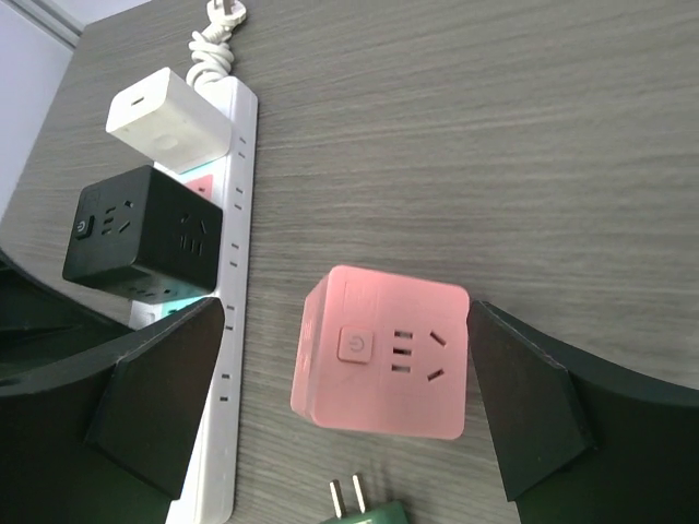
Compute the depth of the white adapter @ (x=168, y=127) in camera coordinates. 26 centimeters from the camera.
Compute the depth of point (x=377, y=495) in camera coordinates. 21 centimeters from the camera.
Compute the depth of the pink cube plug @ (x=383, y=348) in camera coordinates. 16 centimeters from the camera.
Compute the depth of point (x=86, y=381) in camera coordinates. 8 centimeters from the camera.
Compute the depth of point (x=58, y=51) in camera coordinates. 59 centimeters from the camera.
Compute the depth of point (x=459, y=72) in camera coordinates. 26 centimeters from the camera.
